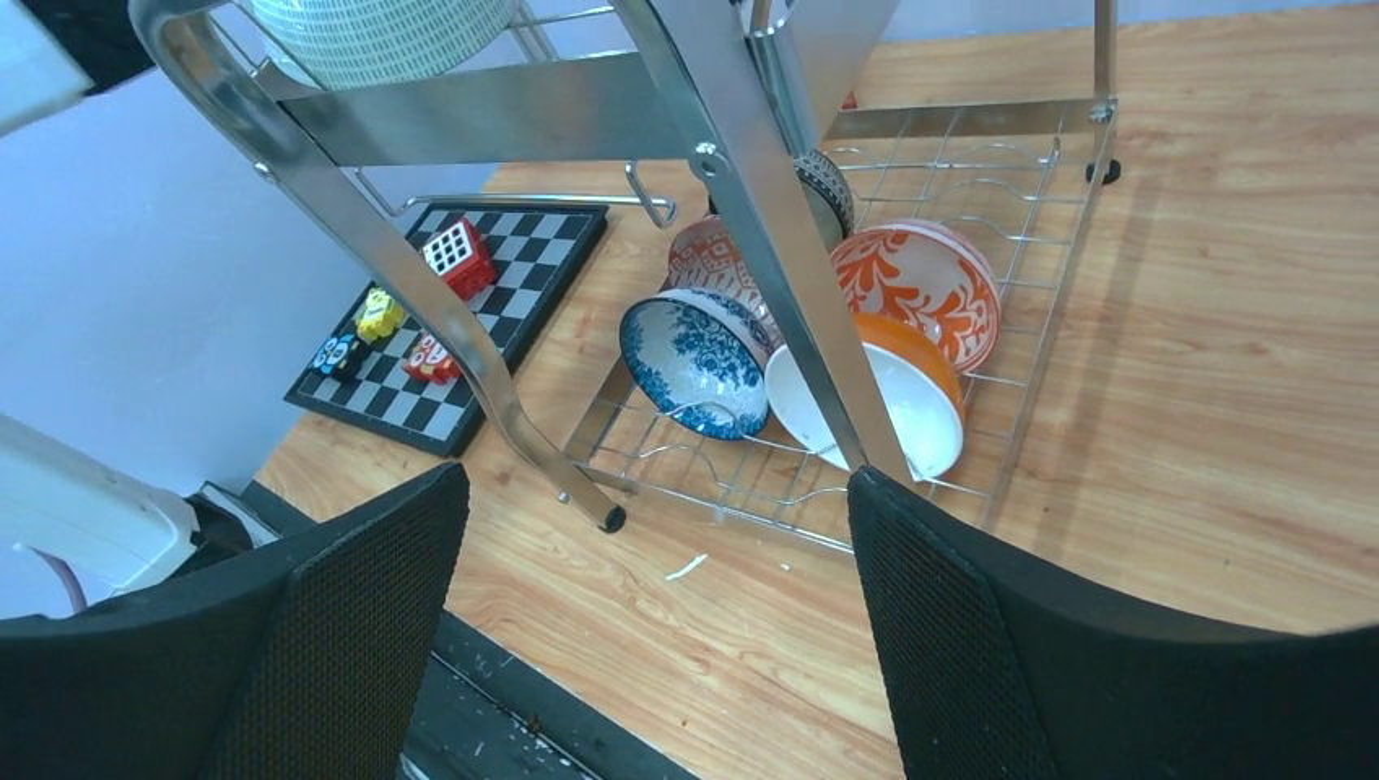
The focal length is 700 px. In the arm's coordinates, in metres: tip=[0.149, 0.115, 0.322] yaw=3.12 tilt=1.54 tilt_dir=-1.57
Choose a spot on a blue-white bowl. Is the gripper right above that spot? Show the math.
Blue-white bowl: pixel (691, 337)
Going straight down, the gripper lands at: (906, 752)
Gap right in the image ≈ -0.091 m
Gap up in the image ≈ 0.265 m
Image right, in the arm's axes = (cos(yaw), sin(yaw)) = (cos(3.12), sin(3.12)) = (-1.000, 0.022)
Image up, in the arm's axes = (-sin(yaw), cos(yaw)) = (-0.022, -1.000)
Move = gap right * image right + gap up * image up = -0.091 * (-1.000, 0.022) + 0.265 * (-0.022, -1.000) = (0.085, -0.267) m
Target = tip + move = (0.149, 0.115) + (0.085, -0.267) = (0.234, -0.152) m
Distance to move = sqrt(0.085^2 + (-0.267)^2) = 0.280 m
Lined up (within 0.02 m)? 0.280 >= 0.02, so no
